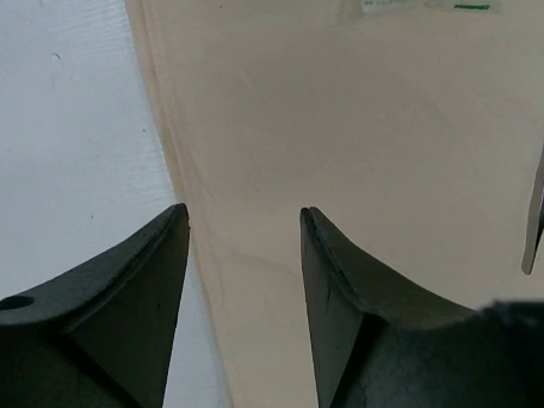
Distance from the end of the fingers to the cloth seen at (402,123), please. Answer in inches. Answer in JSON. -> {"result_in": 7.3}
